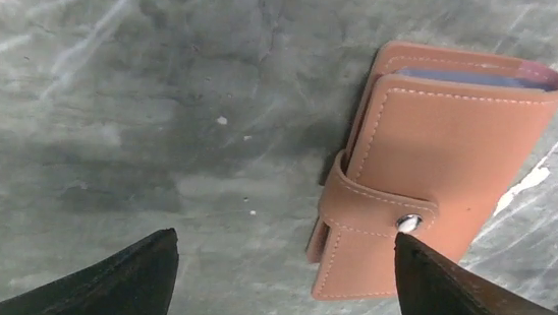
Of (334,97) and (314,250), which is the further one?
(314,250)

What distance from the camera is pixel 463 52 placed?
0.150 m

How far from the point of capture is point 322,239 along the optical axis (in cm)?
18.6

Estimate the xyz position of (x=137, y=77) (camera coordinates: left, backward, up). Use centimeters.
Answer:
(4.0, -13.0, 2.3)

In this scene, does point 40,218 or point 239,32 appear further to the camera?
point 40,218

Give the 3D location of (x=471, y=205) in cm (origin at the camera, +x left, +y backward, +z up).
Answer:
(-7.5, -16.5, -1.9)

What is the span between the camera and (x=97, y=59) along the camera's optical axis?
0.124m

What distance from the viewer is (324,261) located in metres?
0.171

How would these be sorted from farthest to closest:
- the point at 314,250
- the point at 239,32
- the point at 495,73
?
the point at 314,250 > the point at 495,73 > the point at 239,32

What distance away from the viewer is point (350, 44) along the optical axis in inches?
5.49

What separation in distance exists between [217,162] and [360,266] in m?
0.073

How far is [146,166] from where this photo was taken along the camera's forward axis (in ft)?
0.487

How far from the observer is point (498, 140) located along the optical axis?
0.474 feet

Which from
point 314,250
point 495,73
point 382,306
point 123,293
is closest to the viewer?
point 123,293

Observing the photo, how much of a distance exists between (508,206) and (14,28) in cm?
21.4

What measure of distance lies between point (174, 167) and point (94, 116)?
1.20 inches

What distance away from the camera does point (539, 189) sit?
0.211 meters

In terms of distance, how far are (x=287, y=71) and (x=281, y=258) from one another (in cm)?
9.1

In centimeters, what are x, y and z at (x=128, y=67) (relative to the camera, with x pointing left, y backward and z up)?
(4.2, -12.8, 2.5)

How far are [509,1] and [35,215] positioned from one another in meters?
0.173

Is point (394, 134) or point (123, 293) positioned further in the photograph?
point (394, 134)

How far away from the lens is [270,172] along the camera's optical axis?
163mm
